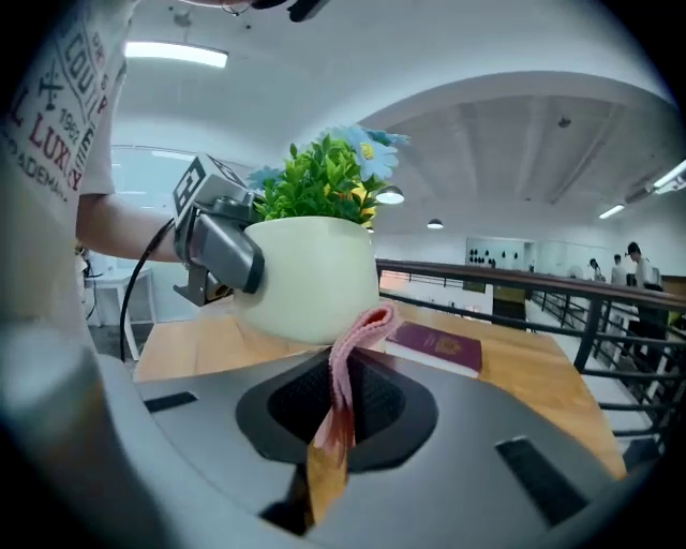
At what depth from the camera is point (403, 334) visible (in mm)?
396

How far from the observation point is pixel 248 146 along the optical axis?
1943mm

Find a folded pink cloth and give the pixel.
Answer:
(340, 375)

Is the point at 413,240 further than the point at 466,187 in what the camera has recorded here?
Yes

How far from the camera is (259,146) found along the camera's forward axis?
2.056 meters

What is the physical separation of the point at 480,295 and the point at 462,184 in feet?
11.697

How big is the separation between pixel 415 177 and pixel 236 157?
4.384 metres

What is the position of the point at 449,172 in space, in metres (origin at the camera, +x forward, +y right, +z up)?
(3.483, 2.813, 2.633)

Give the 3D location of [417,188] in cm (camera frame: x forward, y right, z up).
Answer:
(462.7, 235.8, 265.6)

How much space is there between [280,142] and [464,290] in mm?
6521

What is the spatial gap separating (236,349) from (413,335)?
17.70 inches

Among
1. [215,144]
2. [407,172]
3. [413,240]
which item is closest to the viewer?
[215,144]

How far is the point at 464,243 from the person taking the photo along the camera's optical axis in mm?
5015

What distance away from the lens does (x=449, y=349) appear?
319 mm

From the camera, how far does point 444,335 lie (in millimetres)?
384

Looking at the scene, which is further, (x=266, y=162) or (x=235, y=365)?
(x=266, y=162)

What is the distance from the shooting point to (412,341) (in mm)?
359

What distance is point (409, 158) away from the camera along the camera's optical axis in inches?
129.62
